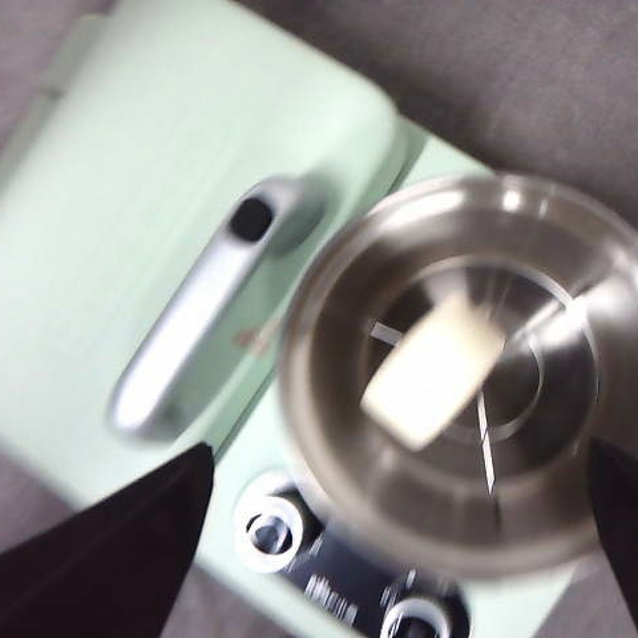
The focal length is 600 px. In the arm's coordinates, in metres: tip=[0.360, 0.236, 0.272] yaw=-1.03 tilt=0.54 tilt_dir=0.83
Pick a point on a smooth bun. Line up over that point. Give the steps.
Smooth bun: at (432, 368)
Going straight down, the gripper lands at: (452, 431)
Error right in the image ≈ -0.006 m
Error up in the image ≈ 0.025 m
Image right, in the arm's axes = (cos(yaw), sin(yaw)) = (cos(-1.03), sin(-1.03)) = (0.515, -0.857)
Image up, in the arm's axes = (-sin(yaw), cos(yaw)) = (0.857, 0.515)
Move = error right * image right + error up * image up = -0.006 * (0.515, -0.857) + 0.025 * (0.857, 0.515) = (0.018, 0.018) m
Target = tip + move = (0.360, 0.236) + (0.018, 0.018) = (0.378, 0.254) m
Distance to move = sqrt(0.018^2 + 0.018^2) = 0.025 m
Lined up before moving (within 0.02 m)? 0.025 >= 0.02, so no
